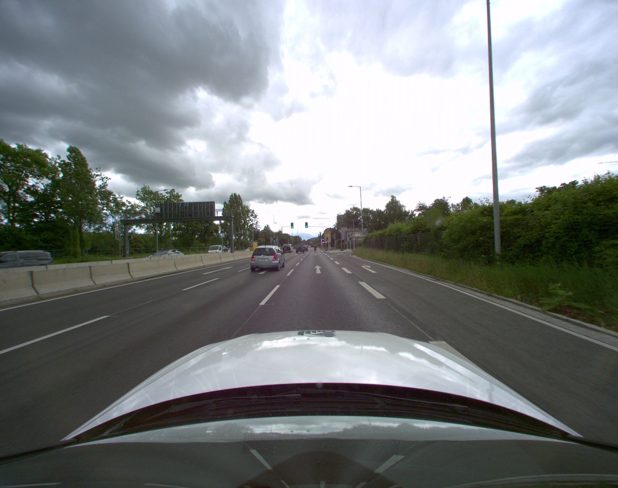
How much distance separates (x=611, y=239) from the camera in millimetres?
5810

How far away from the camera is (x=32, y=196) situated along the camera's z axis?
28.7 m

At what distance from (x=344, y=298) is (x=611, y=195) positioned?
817cm

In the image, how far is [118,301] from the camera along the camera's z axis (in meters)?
6.57

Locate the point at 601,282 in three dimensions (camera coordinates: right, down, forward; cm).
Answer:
(642, 87, 515)

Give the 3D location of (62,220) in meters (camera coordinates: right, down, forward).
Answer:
(-28.56, -2.50, 26.36)

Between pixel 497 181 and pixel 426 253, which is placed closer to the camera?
pixel 497 181

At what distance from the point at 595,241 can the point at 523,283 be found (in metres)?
1.98

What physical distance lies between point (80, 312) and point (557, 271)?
11898 mm

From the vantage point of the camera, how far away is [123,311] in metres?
5.48

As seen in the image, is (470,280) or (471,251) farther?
(471,251)

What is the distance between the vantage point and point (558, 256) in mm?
7055

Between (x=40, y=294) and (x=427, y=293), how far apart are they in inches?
471

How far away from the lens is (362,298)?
6.58 meters

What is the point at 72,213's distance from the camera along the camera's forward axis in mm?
26540

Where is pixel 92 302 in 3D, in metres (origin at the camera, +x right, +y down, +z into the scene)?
(-6.24, 1.66, 6.54)

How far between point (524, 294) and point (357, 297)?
4619 millimetres

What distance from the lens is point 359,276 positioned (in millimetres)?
11422

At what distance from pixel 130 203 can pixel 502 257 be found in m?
52.9

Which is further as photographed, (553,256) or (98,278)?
(98,278)

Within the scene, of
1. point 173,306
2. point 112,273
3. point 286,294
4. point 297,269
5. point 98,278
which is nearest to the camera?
point 173,306

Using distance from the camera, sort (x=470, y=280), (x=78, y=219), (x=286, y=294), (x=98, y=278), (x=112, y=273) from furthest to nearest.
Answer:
(x=78, y=219) → (x=112, y=273) → (x=98, y=278) → (x=470, y=280) → (x=286, y=294)

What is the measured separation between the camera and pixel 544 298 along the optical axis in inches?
213
